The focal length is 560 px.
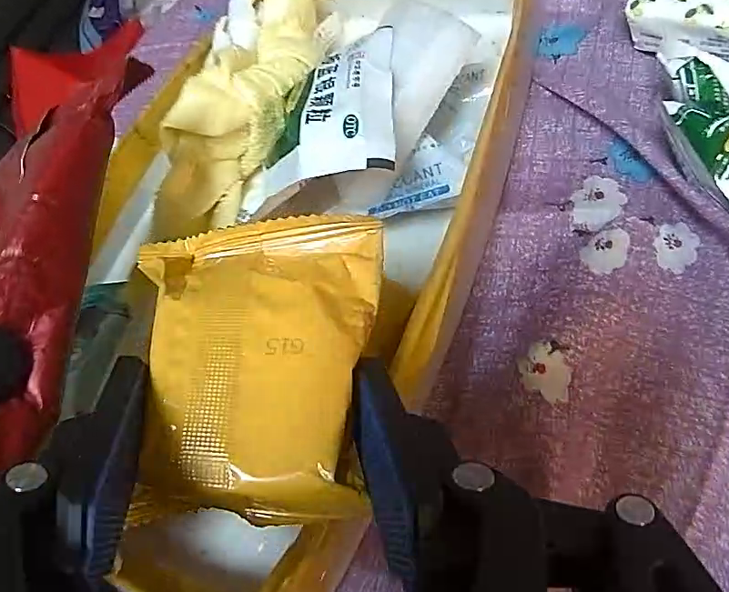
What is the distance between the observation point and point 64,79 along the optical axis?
0.72 metres

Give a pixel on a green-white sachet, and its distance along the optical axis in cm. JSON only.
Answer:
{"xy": [719, 137], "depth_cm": 16.5}

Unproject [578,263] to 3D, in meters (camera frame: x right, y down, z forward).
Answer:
(0.076, -0.010, 0.188)

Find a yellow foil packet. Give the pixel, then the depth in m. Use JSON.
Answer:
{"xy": [256, 346], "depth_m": 0.117}

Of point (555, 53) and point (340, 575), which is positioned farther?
point (555, 53)

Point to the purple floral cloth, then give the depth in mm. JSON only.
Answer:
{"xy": [665, 383], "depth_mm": 161}

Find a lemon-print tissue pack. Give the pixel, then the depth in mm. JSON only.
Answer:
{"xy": [710, 9], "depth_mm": 172}

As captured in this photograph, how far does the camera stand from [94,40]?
3.237 ft

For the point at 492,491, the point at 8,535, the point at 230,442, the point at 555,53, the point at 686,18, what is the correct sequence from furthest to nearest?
the point at 555,53, the point at 686,18, the point at 230,442, the point at 492,491, the point at 8,535

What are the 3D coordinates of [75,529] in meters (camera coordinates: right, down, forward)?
(-0.039, 0.035, 0.068)

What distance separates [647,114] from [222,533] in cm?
22.6

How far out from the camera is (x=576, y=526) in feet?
0.26

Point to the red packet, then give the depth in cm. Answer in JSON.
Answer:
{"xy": [2, 284], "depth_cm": 12.7}

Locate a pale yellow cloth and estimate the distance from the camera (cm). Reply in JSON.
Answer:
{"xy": [246, 83], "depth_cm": 20.8}

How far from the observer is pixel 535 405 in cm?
17.2

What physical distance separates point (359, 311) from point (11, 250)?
9.4cm

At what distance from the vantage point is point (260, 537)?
0.17m

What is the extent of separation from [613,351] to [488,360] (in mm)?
43

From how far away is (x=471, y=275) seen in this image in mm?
190

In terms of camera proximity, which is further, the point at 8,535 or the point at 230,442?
the point at 230,442

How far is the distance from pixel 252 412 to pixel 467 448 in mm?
90

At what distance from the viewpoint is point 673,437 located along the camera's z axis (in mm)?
153

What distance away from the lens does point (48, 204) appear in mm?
136
